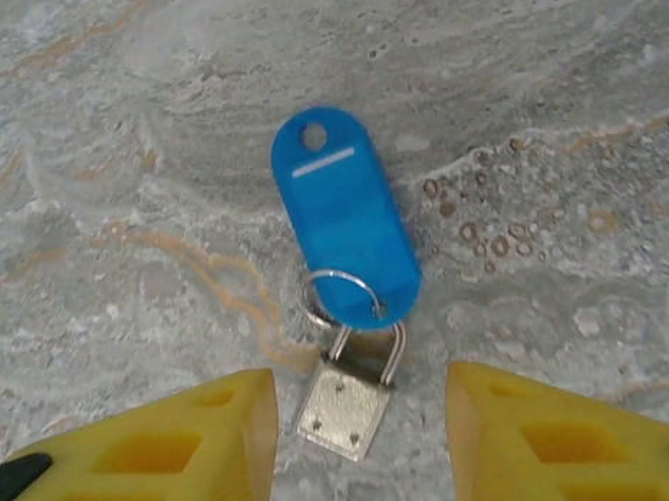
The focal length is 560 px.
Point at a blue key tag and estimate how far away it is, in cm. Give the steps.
Pixel: (361, 259)
Opposite edges: (304, 110), (386, 326)
Size in the image = √((386 − 304)² + (326 − 110)²) = 231 px
Physical size ≈ 4.9 cm
Depth = focal length × physical size ÷ size in the image = 560 × 4.9 ÷ 231 = 11.9 cm
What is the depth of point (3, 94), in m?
0.13
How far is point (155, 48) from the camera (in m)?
0.13
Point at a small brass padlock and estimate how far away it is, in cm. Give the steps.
Pixel: (348, 395)
Opposite edges: (318, 367), (389, 397)
Size in the image = √((389 − 318)² + (397 − 367)²) = 77 px
Physical size ≈ 1.7 cm
Depth = focal length × physical size ÷ size in the image = 560 × 1.7 ÷ 77 = 12.4 cm
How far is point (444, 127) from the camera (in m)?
0.12
